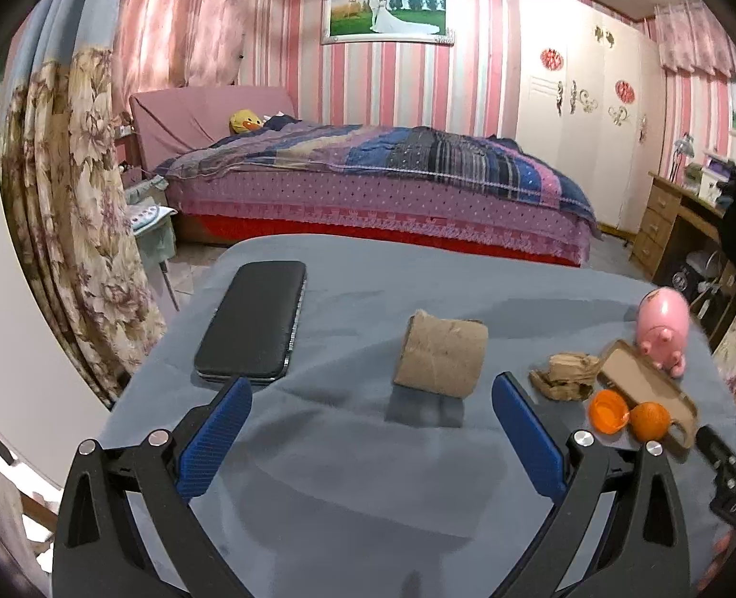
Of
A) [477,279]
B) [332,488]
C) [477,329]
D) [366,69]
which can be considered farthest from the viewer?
[366,69]

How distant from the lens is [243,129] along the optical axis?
1.834 metres

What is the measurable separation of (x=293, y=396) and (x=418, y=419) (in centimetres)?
8.7

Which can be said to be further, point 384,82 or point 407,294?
point 384,82

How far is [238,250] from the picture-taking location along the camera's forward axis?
1.180 feet

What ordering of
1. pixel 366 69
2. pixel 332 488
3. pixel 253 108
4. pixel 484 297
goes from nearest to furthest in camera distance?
pixel 332 488, pixel 484 297, pixel 253 108, pixel 366 69

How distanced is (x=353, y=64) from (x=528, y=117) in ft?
5.824

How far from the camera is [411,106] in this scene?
244.4 centimetres

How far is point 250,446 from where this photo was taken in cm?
16.3

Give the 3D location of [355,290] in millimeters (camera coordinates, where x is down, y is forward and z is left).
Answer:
(-8, 298, 13)

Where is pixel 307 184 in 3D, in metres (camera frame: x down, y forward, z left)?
(-0.463, 1.112, 0.245)

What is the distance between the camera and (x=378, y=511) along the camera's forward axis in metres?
0.138

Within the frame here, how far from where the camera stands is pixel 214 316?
0.808ft

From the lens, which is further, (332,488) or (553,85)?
(553,85)

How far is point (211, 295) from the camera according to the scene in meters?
0.297

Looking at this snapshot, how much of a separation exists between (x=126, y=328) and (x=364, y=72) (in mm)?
2982

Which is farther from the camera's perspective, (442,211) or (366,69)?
(366,69)

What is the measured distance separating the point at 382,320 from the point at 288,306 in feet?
0.278

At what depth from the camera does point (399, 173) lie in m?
1.009

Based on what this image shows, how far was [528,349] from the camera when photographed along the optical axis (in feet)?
0.785

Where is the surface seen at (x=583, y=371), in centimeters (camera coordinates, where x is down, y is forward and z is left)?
(5.5, 17.2, -16.0)

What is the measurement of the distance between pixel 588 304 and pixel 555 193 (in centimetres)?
86.1

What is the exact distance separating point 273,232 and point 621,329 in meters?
1.295
